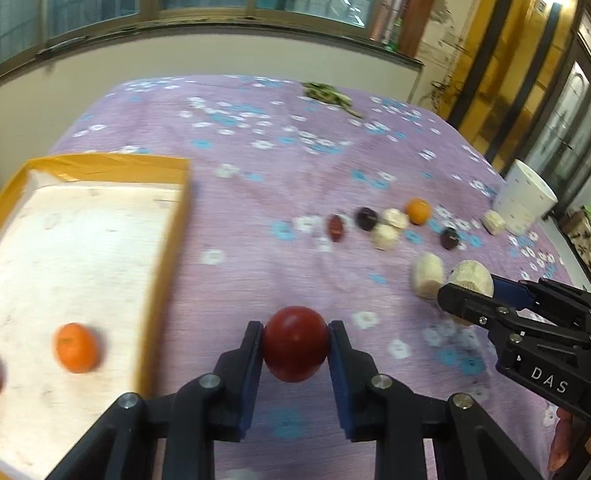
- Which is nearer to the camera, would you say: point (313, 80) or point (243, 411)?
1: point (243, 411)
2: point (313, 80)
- 1
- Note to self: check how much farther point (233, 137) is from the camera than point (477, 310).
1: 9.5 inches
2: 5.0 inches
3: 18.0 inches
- 1
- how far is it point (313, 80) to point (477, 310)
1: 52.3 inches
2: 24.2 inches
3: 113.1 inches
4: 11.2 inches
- 1
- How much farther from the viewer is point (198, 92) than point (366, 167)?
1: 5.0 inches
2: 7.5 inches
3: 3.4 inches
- 3
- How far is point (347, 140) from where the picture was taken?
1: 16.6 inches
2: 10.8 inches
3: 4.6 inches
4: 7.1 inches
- 1
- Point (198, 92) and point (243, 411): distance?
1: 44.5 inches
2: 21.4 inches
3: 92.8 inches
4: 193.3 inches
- 2
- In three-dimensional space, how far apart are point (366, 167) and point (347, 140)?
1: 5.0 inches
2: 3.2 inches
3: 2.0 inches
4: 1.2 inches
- 2
